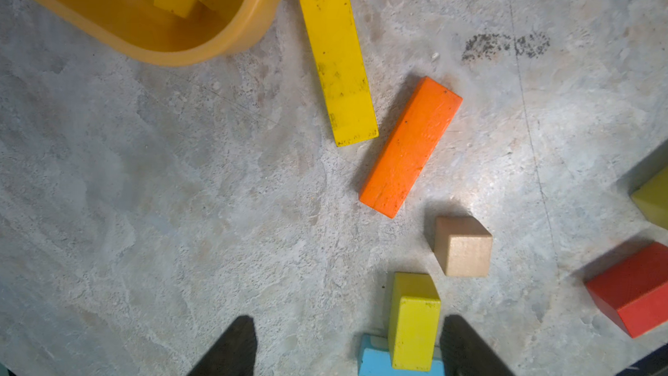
Question: which way do i move the gripper sideways to get away from the blue block at (379, 365)?
A) left B) right
Answer: A

Question: Looking at the picture, are the fingertips to the right or to the left of the short yellow brick at (413, 321)?
A) right B) left
Answer: B

Question: If the camera-carrying gripper advances 10 cm, do the fingertips stop short of the point even with the short yellow brick at (413, 321)?
A) Yes B) No
Answer: B

